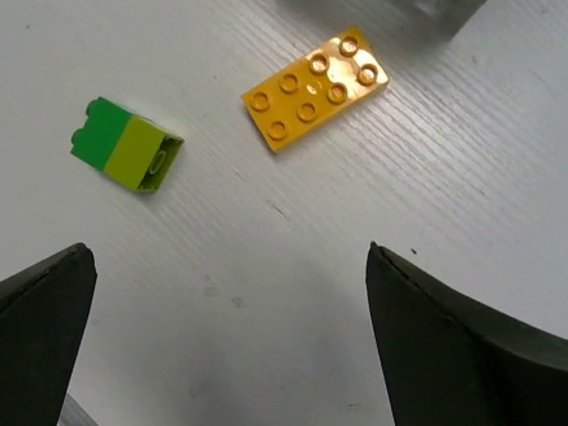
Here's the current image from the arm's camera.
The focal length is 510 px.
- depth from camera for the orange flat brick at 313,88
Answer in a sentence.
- The orange flat brick at 313,88 sits about 23.8 centimeters away.
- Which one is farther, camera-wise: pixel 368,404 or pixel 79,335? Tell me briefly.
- Pixel 368,404, I'd say.
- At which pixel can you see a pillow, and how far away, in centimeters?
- There isn't a pillow in this view.
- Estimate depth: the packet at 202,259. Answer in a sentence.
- I can't spot any packet.
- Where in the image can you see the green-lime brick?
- 128,144
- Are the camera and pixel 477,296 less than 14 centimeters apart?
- No
